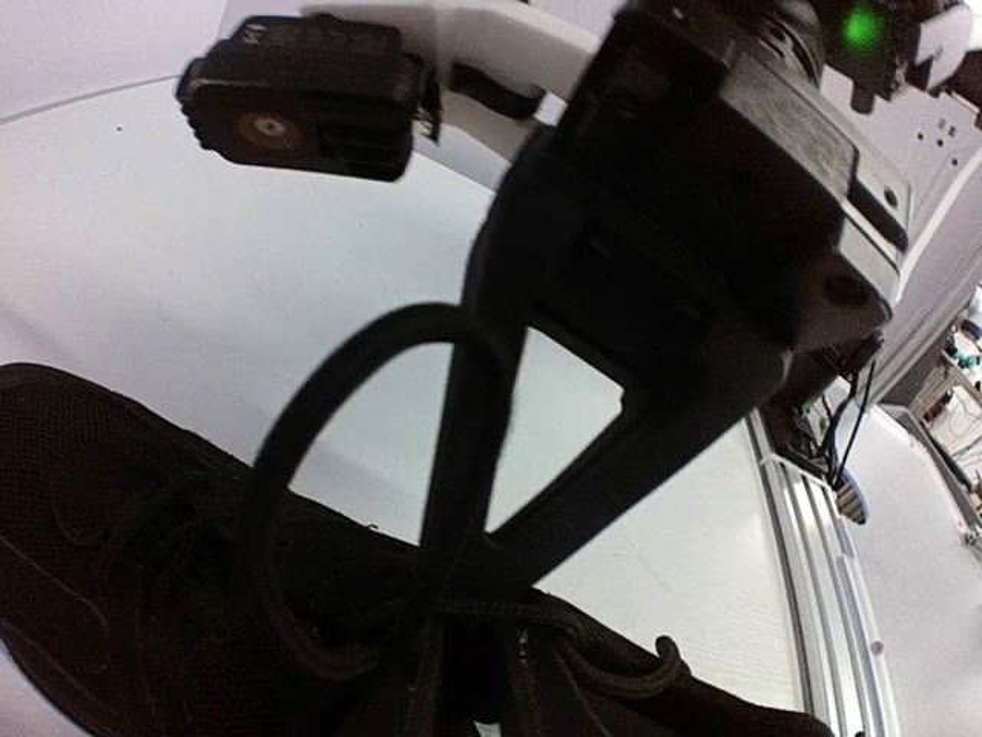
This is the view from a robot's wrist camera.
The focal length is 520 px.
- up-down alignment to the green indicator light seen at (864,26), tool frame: up 135 millimetres
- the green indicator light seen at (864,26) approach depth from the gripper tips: 85 millimetres
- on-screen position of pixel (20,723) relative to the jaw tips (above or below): below
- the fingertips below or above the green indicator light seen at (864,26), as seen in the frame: below
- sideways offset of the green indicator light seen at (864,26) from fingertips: right 124 millimetres
